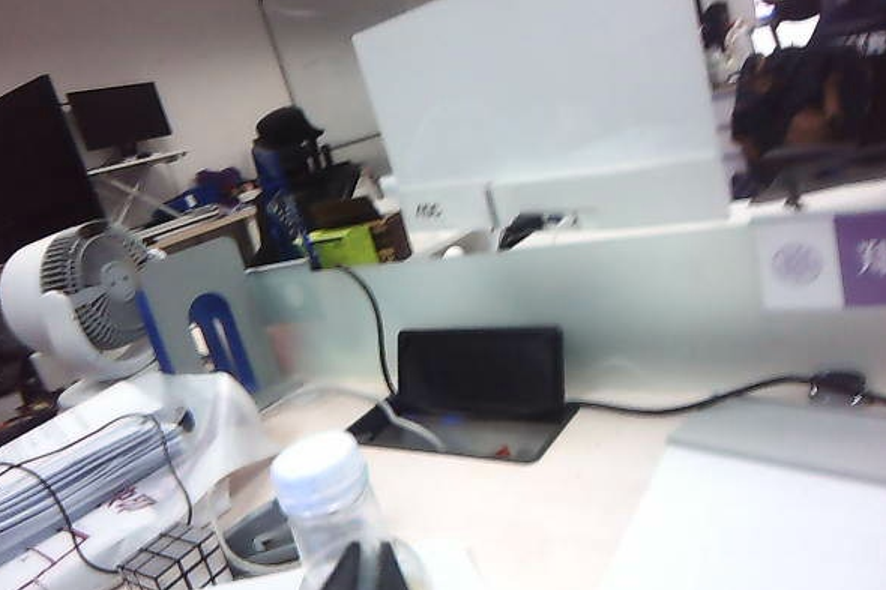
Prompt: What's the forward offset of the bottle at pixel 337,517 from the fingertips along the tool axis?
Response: 0.137m

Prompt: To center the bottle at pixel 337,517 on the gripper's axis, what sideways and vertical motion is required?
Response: 0.035m left, then 0.159m down

